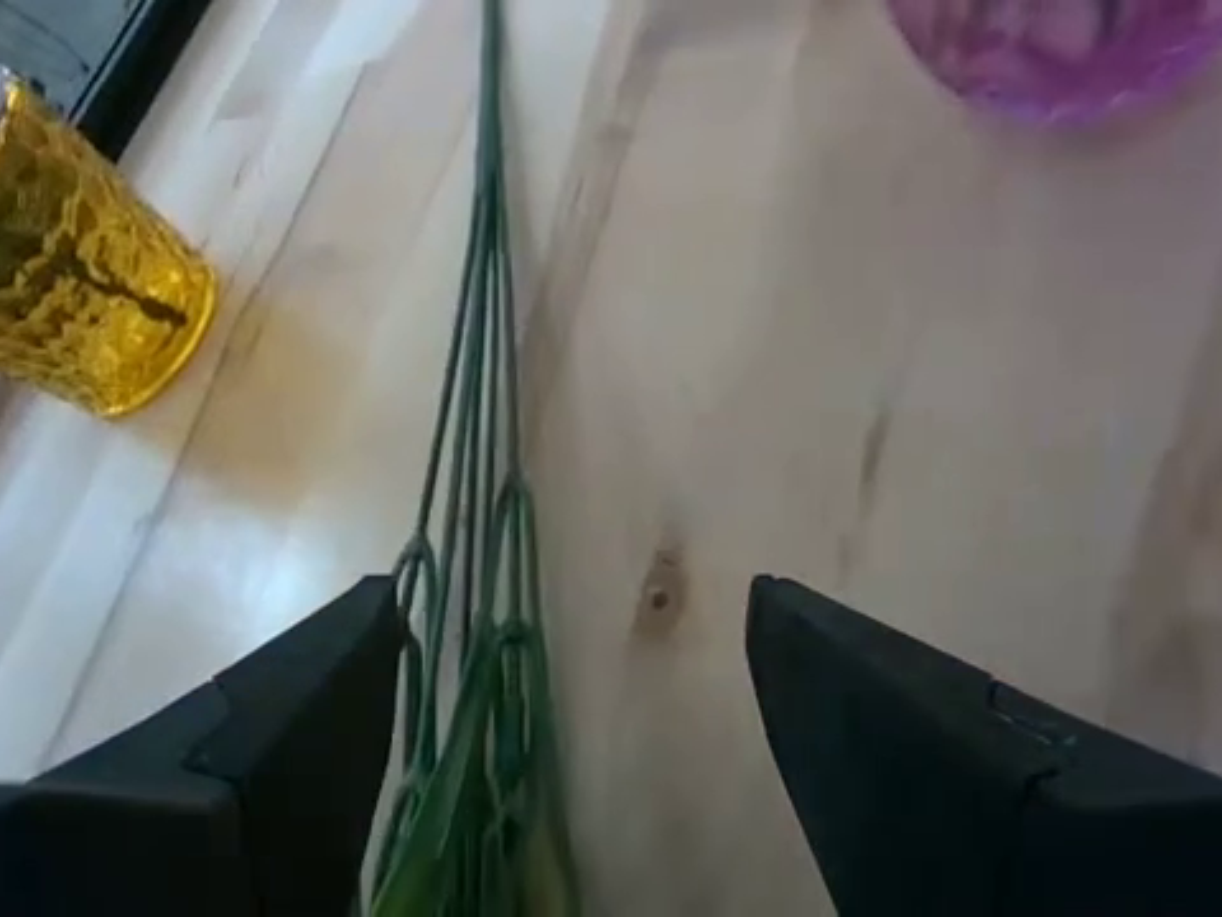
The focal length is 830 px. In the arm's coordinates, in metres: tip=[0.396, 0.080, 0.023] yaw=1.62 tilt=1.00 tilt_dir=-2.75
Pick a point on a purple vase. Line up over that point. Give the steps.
Purple vase: at (1070, 39)
Where the gripper would land: (654, 675)
Error right in the picture ≈ 0.082 m
Error up in the picture ≈ 0.076 m
Picture right, in the arm's axes = (cos(yaw), sin(yaw)) = (cos(1.62), sin(1.62)) = (-0.049, 0.999)
Picture up, in the arm's axes = (-sin(yaw), cos(yaw)) = (-0.999, -0.049)
Move = error right × picture right + error up × picture up = 0.082 × (-0.049, 0.999) + 0.076 × (-0.999, -0.049) = (-0.080, 0.078) m
Target = tip + move = (0.396, 0.080) + (-0.080, 0.078) = (0.316, 0.158) m
Distance to move = √((-0.080)² + 0.078²) = 0.112 m
Lined up already (within 0.02 m)? 0.112 ≥ 0.02, so no
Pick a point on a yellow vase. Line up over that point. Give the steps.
Yellow vase: at (11, 243)
Where the gripper would land: (654, 675)
Error right in the picture ≈ -0.136 m
Error up in the picture ≈ 0.113 m
Picture right, in the arm's axes = (cos(yaw), sin(yaw)) = (cos(1.62), sin(1.62)) = (-0.049, 0.999)
Picture up, in the arm's axes = (-sin(yaw), cos(yaw)) = (-0.999, -0.049)
Move = error right × picture right + error up × picture up = -0.136 × (-0.049, 0.999) + 0.113 × (-0.999, -0.049) = (-0.106, -0.141) m
Target = tip + move = (0.396, 0.080) + (-0.106, -0.141) = (0.290, -0.061) m
Distance to move = √((-0.106)² + (-0.141)²) = 0.176 m
Lined up already (within 0.02 m)? 0.176 ≥ 0.02, so no
